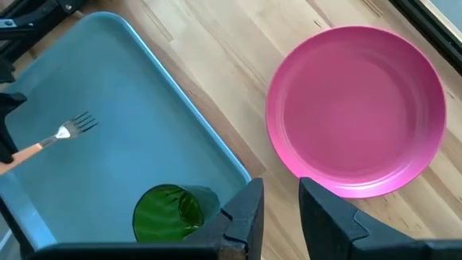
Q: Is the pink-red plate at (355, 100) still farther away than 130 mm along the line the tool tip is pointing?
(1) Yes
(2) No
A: 1
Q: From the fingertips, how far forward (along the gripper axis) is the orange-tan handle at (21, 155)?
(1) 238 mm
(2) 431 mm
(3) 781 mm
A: 1
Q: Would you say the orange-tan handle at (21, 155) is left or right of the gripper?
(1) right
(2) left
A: 2
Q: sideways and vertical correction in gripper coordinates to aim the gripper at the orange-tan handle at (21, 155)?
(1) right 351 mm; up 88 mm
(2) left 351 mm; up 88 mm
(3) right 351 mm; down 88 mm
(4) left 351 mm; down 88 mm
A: 4
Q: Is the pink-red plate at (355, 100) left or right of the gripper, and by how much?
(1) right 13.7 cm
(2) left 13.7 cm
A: 1
